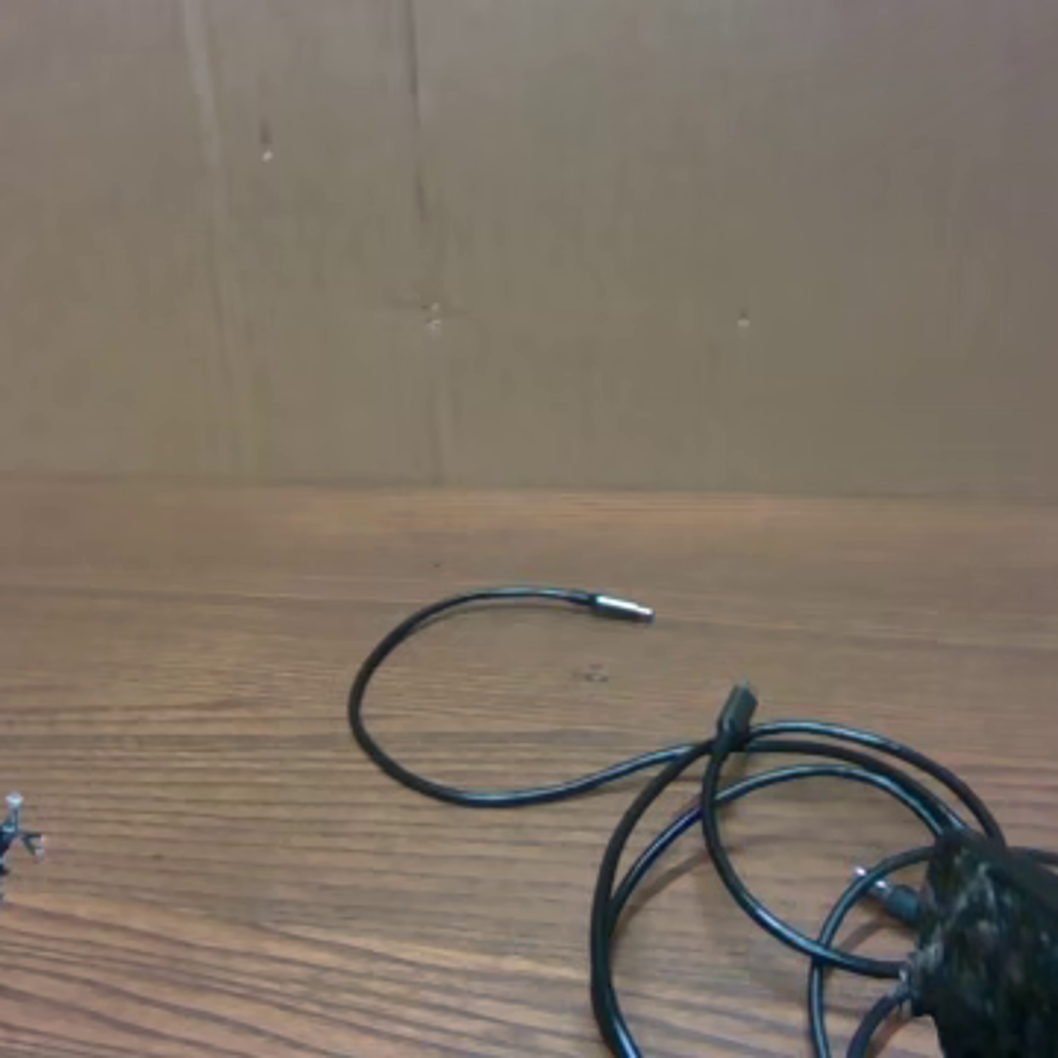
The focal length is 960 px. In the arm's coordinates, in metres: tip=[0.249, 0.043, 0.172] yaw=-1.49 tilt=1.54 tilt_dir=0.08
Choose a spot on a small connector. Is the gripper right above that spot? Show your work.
Small connector: at (615, 606)
Spot straight below the gripper: below the image
Error right in the image ≈ 0.066 m
Error up in the image ≈ 0.349 m
Image right, in the arm's axes = (cos(yaw), sin(yaw)) = (cos(-1.49), sin(-1.49)) = (0.081, -0.997)
Image up, in the arm's axes = (-sin(yaw), cos(yaw)) = (0.997, 0.081)
Move = error right · image right + error up · image up = 0.066 · (0.081, -0.997) + 0.349 · (0.997, 0.081) = (0.353, -0.038) m
Goal = tip + move = (0.249, 0.043) + (0.353, -0.038) = (0.602, 0.005) m
Distance to move = √(0.353² + (-0.038)²) = 0.355 m
Lined up (within 0.02 m)? 0.355 ≥ 0.02, so no
